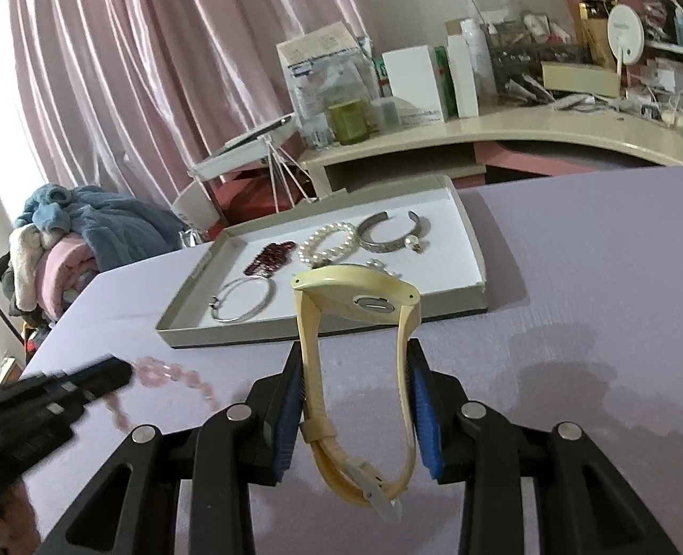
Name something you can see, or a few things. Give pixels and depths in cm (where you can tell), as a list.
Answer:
- pink bracelet [167,374]
- cream wristwatch [358,294]: 11.5 cm
- shallow grey tray [188,318]: 31.8 cm

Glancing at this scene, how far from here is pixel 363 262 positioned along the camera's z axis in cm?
30.5

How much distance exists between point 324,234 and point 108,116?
124.0cm

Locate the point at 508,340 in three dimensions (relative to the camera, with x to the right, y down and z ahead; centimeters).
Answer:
(10.7, 4.1, 18.8)

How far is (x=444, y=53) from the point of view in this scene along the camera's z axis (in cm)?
57.7

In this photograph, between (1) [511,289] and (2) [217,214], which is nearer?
(1) [511,289]

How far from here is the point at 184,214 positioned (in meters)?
0.676

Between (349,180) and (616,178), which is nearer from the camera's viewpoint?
(616,178)

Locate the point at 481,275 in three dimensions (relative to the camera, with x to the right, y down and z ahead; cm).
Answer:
(9.8, -0.1, 21.5)

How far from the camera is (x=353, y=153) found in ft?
2.104

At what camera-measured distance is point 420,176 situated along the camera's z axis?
27.21 inches

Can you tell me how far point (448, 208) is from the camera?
0.329 m

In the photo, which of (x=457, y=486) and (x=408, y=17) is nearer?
(x=457, y=486)

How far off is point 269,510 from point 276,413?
0.123 m

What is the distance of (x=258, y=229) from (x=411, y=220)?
0.198 metres

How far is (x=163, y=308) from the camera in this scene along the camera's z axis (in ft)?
1.207

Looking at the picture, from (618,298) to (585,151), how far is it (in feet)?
1.581

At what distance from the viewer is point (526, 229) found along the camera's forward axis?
0.870 ft
